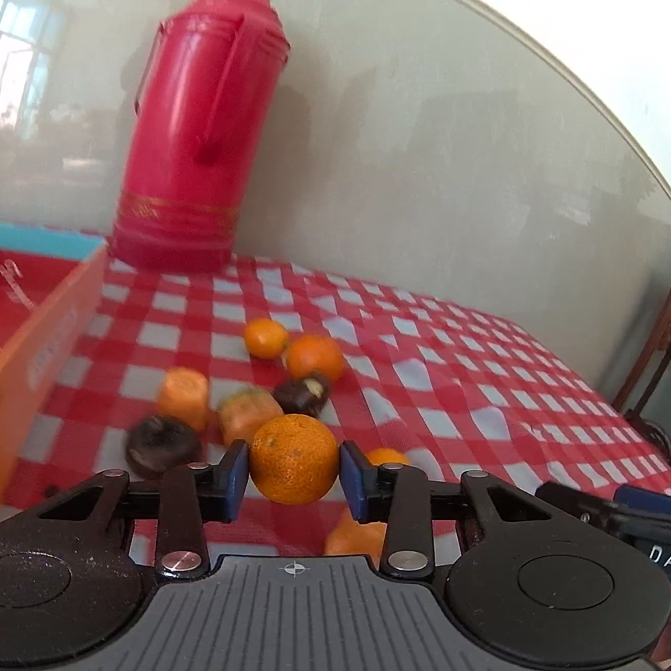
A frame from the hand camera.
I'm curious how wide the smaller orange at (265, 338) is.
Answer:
From the image, the width of the smaller orange at (265, 338) is estimated at 3.3 cm.
